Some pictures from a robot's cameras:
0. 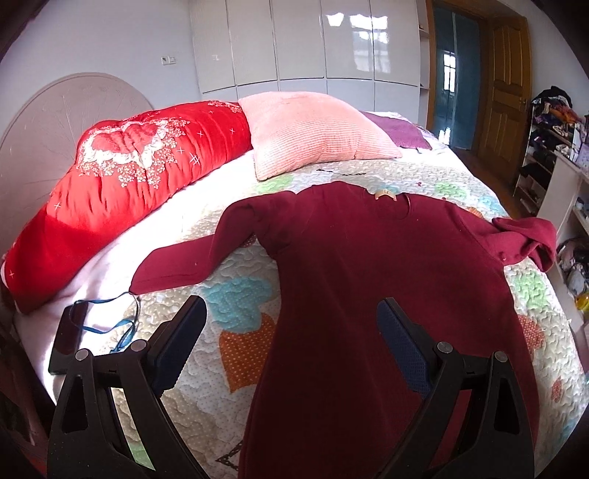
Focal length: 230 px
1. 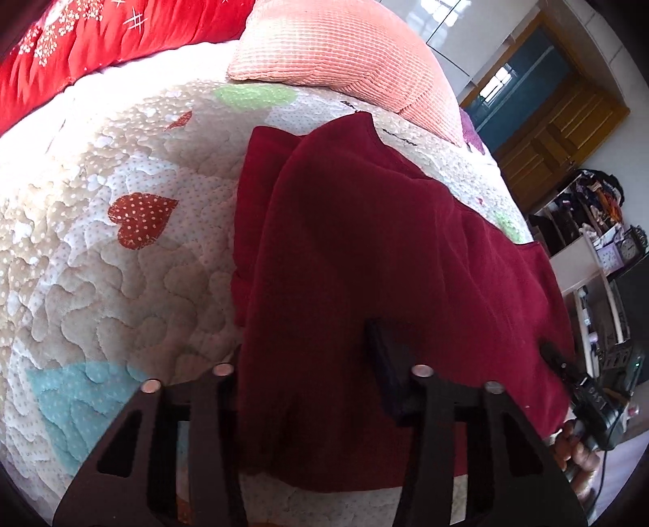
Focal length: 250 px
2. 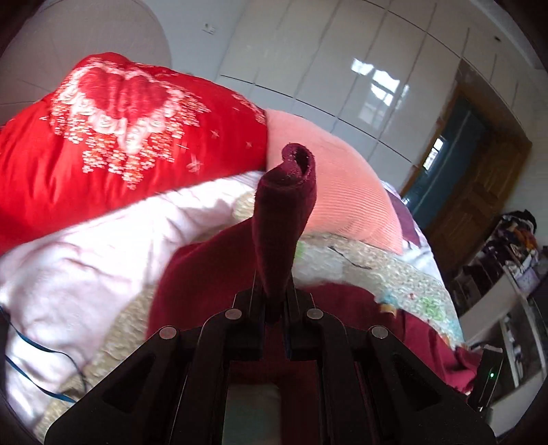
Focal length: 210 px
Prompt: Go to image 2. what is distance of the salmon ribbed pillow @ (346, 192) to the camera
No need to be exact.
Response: 16 inches

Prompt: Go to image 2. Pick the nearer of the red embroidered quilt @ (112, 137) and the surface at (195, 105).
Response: the red embroidered quilt @ (112, 137)

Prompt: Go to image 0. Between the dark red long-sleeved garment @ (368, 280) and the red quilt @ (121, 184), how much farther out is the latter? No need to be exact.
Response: 3 inches

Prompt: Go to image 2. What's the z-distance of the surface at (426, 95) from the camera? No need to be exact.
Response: 50 inches

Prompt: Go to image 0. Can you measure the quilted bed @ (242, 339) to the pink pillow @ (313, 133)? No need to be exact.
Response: 18 inches

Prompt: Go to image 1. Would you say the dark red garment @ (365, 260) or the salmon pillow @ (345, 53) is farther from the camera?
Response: the salmon pillow

